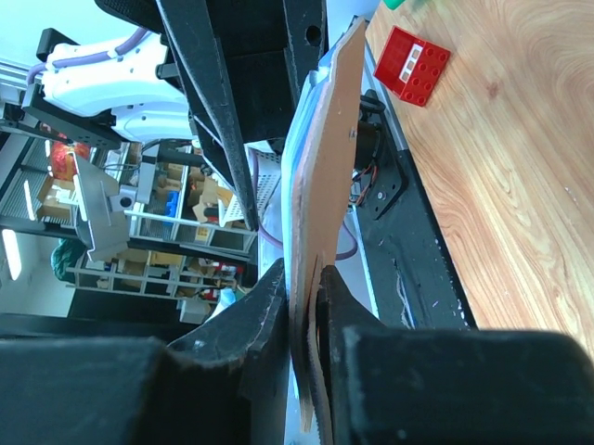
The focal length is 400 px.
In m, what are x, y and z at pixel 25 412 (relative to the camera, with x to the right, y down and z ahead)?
(-0.021, 0.015, 0.032)

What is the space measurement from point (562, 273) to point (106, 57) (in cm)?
42.5

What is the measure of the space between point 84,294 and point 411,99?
4861 millimetres

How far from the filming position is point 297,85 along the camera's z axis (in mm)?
182

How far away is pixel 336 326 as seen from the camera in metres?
0.084

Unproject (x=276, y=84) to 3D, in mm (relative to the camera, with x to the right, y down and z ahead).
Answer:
(-10, -67, 194)

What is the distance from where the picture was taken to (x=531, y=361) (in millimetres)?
31

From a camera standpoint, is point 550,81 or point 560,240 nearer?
point 560,240

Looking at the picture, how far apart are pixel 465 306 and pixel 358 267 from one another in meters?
0.194

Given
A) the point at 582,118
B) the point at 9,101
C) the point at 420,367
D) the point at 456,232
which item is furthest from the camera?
the point at 9,101

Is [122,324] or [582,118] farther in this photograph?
[122,324]

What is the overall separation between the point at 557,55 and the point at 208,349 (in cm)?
33.3

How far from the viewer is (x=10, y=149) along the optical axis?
4.177 m

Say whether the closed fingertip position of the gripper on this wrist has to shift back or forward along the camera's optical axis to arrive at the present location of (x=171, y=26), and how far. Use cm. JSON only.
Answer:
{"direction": "forward", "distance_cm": 2.0}

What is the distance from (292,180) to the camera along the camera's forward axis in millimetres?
103

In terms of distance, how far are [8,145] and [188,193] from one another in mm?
1873

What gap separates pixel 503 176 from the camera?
12.37 inches

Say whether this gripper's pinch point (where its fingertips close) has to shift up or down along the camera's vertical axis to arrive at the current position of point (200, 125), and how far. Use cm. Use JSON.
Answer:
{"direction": "up", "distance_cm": 6.8}

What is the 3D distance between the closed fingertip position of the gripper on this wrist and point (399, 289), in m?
0.290

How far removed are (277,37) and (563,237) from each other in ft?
0.732

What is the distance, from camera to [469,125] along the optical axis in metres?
0.364

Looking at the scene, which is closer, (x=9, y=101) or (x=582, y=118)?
(x=582, y=118)

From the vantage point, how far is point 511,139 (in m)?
0.312

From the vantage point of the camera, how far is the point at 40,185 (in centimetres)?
421.0

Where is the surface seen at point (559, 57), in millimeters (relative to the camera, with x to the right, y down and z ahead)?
(196, -123, 282)

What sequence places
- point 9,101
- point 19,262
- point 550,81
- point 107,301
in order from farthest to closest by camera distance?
point 107,301
point 19,262
point 9,101
point 550,81

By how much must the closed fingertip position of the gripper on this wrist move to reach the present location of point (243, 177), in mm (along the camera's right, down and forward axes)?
(-27, -37, 24)
